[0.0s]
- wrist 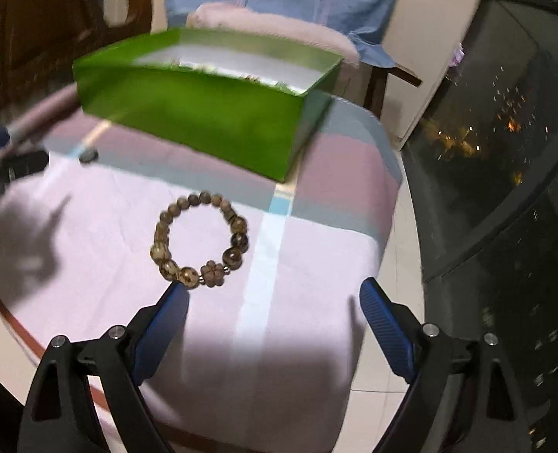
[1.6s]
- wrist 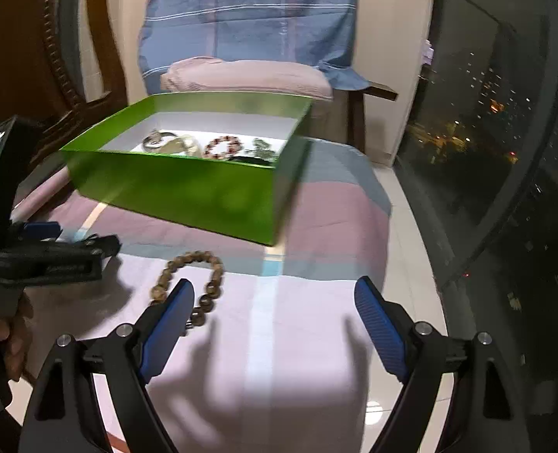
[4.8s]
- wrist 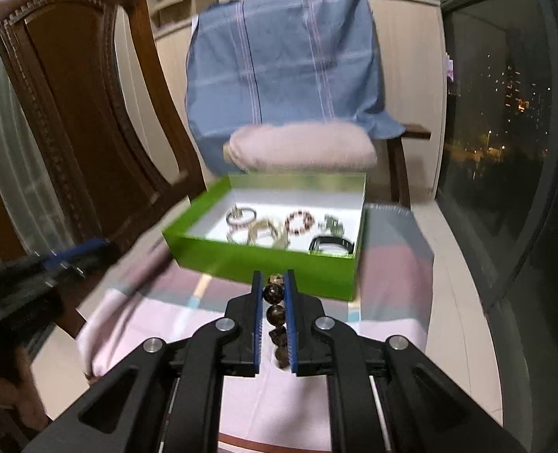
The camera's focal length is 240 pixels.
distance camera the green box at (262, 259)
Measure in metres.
0.274 metres
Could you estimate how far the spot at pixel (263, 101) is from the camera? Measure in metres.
1.006 metres
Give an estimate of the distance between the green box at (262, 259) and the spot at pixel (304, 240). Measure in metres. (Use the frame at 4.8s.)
0.119 metres
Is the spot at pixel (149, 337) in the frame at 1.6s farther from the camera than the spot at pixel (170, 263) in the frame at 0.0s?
no
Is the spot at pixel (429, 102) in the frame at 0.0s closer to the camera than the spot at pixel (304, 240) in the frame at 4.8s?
no
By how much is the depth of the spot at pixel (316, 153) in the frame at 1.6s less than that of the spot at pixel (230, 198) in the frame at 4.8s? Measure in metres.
0.181 metres
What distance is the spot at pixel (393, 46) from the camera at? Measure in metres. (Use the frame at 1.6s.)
0.740 metres
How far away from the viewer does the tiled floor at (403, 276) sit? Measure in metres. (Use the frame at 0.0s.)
0.698 metres
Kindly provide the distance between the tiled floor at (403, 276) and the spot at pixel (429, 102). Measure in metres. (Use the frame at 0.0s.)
0.856 metres
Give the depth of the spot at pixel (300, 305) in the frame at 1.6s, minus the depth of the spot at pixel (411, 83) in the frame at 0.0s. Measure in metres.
-0.513 metres
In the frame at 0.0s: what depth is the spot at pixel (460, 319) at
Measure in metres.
0.479 metres
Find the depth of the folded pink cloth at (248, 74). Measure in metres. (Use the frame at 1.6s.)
0.402 metres
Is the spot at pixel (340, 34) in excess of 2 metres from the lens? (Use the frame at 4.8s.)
no
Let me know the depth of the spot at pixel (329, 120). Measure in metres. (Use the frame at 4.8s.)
0.995 metres
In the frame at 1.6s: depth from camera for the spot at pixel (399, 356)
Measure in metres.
0.065 metres
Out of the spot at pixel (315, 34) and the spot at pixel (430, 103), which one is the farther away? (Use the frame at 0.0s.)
the spot at pixel (430, 103)
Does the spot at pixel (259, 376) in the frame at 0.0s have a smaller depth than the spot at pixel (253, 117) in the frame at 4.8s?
yes
